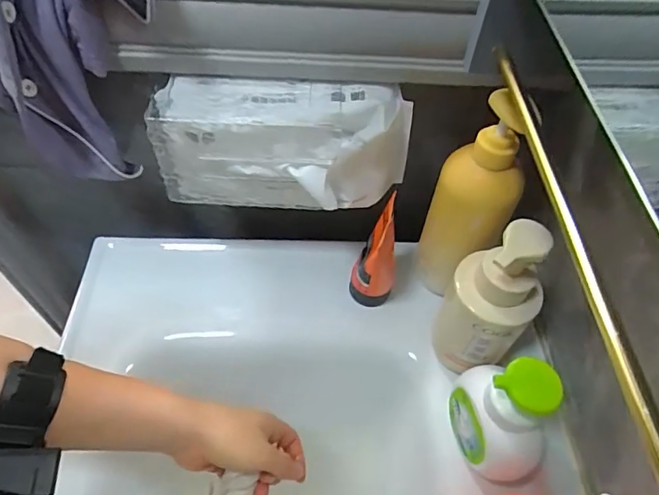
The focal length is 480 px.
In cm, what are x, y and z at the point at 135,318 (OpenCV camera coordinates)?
(-23.1, 8.4, 57.6)

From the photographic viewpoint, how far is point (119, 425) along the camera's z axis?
0.356 meters

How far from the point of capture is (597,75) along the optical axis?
0.437 metres

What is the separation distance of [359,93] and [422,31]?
7.3 cm

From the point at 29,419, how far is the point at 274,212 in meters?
0.359

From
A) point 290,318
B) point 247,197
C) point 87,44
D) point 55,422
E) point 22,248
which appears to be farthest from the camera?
point 22,248

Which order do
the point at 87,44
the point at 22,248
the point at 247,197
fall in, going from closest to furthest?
the point at 87,44 < the point at 247,197 < the point at 22,248

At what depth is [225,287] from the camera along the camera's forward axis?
585 millimetres

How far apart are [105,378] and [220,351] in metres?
0.218

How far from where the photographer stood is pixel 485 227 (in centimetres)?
45.1

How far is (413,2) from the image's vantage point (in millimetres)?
391

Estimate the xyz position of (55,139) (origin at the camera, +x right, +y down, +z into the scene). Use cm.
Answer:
(-26.7, -10.6, 47.2)

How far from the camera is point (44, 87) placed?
43.3 centimetres

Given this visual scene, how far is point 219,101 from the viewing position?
0.438m

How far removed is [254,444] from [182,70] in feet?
1.094

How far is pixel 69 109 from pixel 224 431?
12.67 inches

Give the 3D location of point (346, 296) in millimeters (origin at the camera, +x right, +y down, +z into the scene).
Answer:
(20, 57, 566)

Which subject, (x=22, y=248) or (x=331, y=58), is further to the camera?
(x=22, y=248)

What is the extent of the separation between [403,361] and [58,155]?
41.7cm

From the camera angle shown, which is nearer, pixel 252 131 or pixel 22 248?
pixel 252 131

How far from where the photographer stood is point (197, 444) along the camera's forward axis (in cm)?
37.9

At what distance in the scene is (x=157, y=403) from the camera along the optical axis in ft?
1.200

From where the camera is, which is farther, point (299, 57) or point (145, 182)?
point (145, 182)
